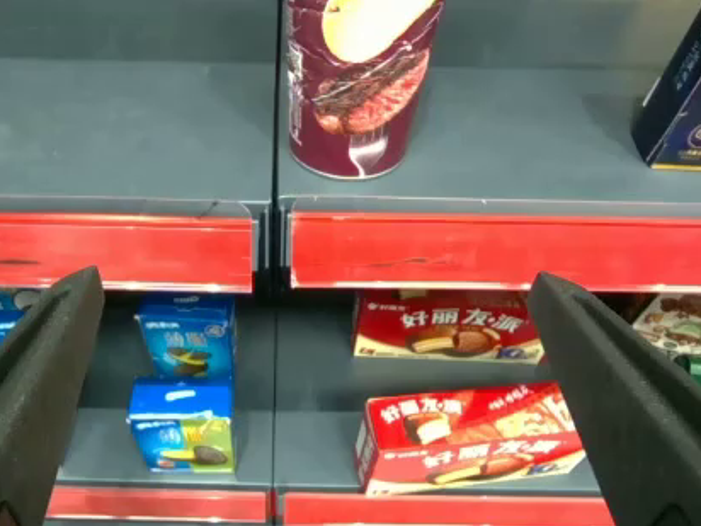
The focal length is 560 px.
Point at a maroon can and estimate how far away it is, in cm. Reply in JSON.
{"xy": [359, 40], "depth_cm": 23.8}
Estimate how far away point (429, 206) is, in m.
0.29
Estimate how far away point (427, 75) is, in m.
0.36
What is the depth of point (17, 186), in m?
0.30
